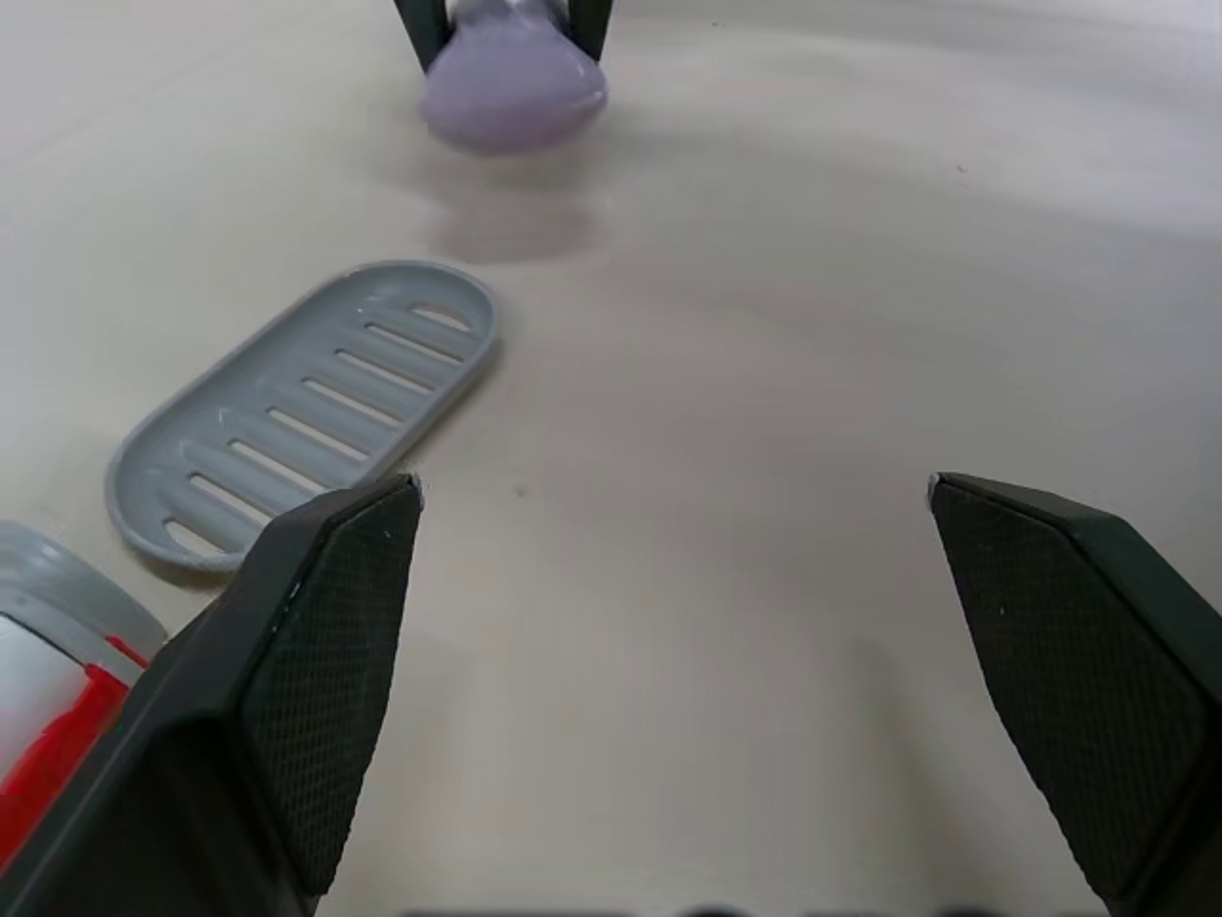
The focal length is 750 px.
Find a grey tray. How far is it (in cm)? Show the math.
Position in the image: (325, 400)
Opposite edges: (134, 547), (477, 282)
Size in the image = √((477 - 134)² + (547 - 282)²) = 433 px
Physical size ≈ 10.2 cm
Depth = focal length · physical size / size in the image = 750 · 10.2 / 433 = 17.7 cm
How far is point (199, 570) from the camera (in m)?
0.147
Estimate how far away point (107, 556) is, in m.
0.155
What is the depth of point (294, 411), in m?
0.178
